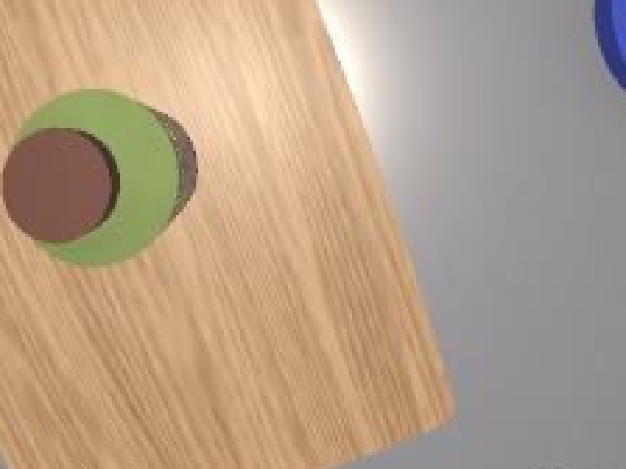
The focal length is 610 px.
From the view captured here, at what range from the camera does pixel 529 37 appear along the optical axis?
28.1 cm

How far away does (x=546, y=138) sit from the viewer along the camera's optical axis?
11.36 inches

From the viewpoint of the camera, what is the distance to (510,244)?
0.964ft

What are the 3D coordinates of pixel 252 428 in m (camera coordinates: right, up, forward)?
(-0.029, -0.096, 0.291)

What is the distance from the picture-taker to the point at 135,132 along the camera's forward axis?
0.172m

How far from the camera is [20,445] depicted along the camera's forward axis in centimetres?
27.9

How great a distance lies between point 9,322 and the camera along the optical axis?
0.885ft

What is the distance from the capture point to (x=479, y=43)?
0.278m

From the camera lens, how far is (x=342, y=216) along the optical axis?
282mm

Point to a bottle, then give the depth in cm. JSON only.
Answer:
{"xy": [82, 180], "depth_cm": 14.6}
